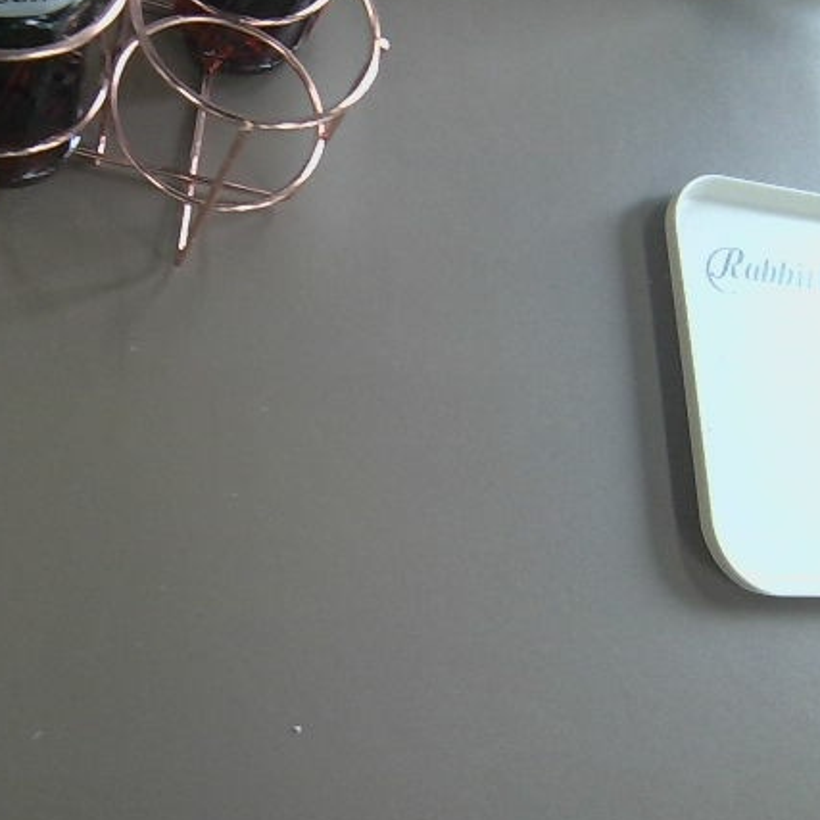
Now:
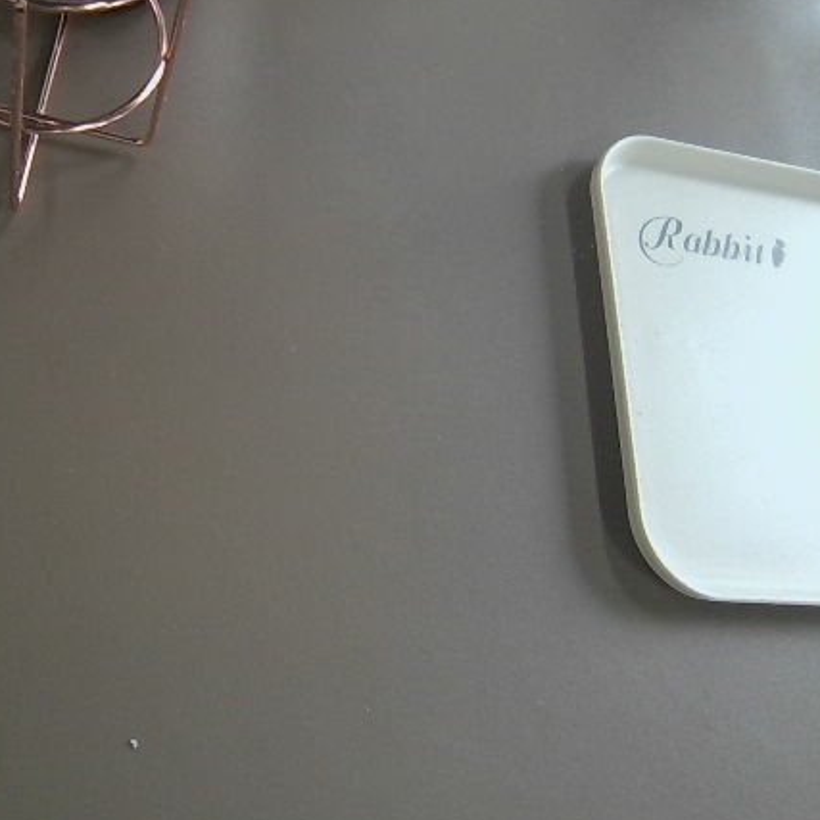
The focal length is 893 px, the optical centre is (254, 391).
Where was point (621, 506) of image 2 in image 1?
[693, 513]
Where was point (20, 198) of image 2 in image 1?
[182, 255]
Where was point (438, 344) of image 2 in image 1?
[536, 373]
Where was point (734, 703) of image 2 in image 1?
[788, 682]
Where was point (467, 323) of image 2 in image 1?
[560, 353]
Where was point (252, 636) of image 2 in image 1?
[392, 634]
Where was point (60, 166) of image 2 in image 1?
[210, 222]
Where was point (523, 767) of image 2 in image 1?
[616, 739]
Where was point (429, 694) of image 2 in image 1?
[538, 680]
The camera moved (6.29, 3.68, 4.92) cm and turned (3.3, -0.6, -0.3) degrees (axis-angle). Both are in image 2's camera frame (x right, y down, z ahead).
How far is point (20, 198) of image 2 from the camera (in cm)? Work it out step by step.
Same point in image 1: (182, 255)
Lens distortion: small
Corrected for the turn = (182, 255) rotated by (-3.3, 0.6, 0.3) degrees = (192, 307)
Parallax in x = 192 - 20 = 172 px
Pixels from centre = 192 - 254 = -62 px
Depth = (focal length * move right - pixels from centre * move ahead) / parallax = (893 * 6.29 - (-62) * 4.92) / 172 = (5616.97 - (-305.04)) / 172 = 5922.01 / 172 = 34.4 cm
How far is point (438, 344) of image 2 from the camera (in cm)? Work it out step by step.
Same point in image 1: (536, 373)
Lens distortion: small
Corrected for the turn = (536, 373) rotated by (-3.3, 0.6, 0.3) degrees = (546, 426)
Parallax in x = 546 - 438 = 108 px
Pixels from centre = 546 - 254 = 292 px
Depth = (focal length * move right - pixels from centre * move ahead) / parallax = (893 * 6.29 - 292 * 4.92) / 108 = (5616.97 - 1436.64) / 108 = 4180.33 / 108 = 38.7 cm
